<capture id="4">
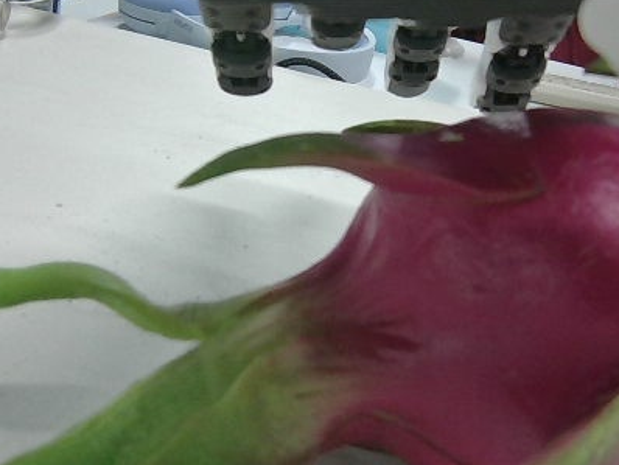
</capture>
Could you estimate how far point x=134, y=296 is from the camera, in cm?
approximately 16.0cm
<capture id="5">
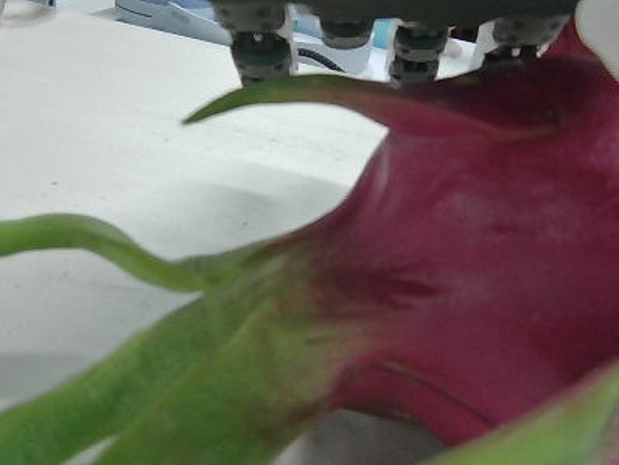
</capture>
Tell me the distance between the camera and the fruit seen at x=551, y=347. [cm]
approximately 12.4cm
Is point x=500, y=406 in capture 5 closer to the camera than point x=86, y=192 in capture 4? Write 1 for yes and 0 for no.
1
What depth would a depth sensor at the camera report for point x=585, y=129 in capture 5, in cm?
approximately 12.6cm
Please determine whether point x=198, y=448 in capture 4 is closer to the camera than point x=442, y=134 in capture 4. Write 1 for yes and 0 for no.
1
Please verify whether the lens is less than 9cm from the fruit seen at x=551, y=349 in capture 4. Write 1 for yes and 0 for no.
0
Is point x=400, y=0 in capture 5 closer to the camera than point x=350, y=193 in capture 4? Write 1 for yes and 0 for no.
1
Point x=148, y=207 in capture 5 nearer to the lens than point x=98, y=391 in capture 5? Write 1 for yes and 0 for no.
0
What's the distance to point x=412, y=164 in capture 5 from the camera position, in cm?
approximately 13.8cm
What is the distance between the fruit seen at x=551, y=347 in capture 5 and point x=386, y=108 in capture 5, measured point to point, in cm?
approximately 5.2cm
